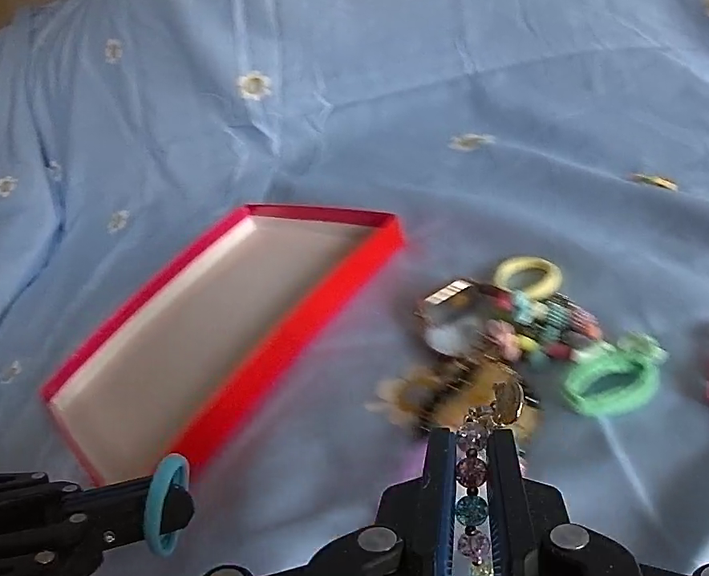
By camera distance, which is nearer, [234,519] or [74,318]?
[234,519]

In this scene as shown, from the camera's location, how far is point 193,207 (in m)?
0.672

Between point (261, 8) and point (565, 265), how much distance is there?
570 millimetres

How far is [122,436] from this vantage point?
32.7 centimetres

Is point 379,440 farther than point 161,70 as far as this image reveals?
No

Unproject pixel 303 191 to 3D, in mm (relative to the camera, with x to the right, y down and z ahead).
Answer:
(-57, -103, 523)

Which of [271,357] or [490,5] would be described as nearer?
[271,357]

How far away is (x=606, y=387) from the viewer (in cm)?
20.0

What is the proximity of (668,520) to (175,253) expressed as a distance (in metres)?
0.573

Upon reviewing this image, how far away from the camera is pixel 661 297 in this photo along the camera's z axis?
0.231 meters

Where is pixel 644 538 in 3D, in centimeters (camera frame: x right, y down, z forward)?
(10.2, 9.3, 14.1)

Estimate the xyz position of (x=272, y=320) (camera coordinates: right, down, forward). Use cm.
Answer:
(-6.3, 2.4, 37.0)

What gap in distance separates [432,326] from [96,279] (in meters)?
0.530

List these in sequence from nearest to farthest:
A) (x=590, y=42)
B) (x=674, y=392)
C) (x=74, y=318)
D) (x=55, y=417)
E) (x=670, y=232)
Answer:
(x=674, y=392) → (x=670, y=232) → (x=55, y=417) → (x=590, y=42) → (x=74, y=318)

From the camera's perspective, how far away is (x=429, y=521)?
8.1 cm

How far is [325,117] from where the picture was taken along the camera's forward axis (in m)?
0.608

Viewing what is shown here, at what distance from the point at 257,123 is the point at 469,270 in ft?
1.410

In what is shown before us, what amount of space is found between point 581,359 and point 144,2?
2.658 feet

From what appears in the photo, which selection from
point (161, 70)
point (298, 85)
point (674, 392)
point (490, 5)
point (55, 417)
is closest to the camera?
point (674, 392)

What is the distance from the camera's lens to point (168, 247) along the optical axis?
1.990 ft

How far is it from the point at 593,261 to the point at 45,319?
2.266 ft

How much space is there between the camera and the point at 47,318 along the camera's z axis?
60.9 cm

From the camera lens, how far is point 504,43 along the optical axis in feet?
1.644
